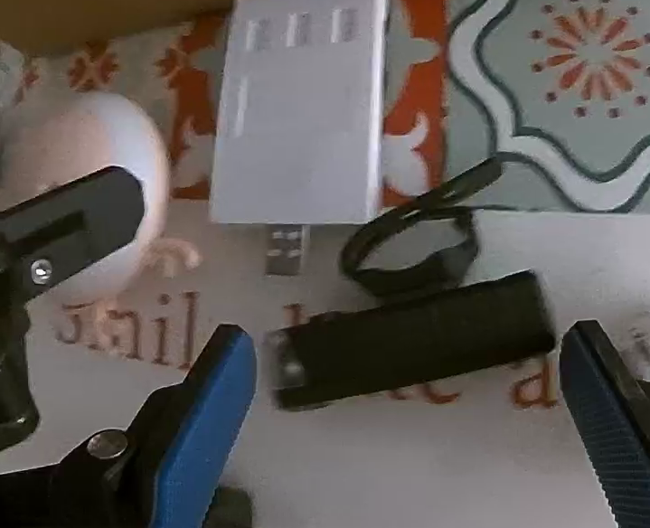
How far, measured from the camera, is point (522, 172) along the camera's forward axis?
0.148 meters

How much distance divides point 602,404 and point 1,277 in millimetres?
104

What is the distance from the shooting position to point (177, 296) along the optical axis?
0.178 meters

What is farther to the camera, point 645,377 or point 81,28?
point 81,28

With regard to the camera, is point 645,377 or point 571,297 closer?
point 645,377

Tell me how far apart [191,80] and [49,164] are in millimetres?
58

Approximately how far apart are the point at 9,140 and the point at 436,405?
0.200 meters

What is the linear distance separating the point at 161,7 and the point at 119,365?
12.3 centimetres

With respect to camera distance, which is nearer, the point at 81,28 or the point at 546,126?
the point at 546,126

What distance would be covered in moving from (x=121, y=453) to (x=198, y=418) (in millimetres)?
15

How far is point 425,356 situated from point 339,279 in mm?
43

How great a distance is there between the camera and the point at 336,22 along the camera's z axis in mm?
150

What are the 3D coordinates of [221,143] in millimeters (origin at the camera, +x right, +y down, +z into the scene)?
(-31, -34, 159)

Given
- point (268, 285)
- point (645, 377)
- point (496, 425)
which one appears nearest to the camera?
point (645, 377)

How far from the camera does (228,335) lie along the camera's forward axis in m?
0.110

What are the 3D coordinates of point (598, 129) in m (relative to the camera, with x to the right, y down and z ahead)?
(0.078, -0.037, 0.142)

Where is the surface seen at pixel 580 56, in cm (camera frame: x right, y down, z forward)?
(7.5, -6.1, 14.4)

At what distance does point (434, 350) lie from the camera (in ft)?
0.414

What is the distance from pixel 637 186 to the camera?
0.137m

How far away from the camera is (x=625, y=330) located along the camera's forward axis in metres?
0.136

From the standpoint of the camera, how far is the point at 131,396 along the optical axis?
7.13 inches

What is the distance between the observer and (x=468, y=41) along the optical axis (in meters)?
0.155

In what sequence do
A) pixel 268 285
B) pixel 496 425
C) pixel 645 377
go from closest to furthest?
pixel 645 377, pixel 496 425, pixel 268 285
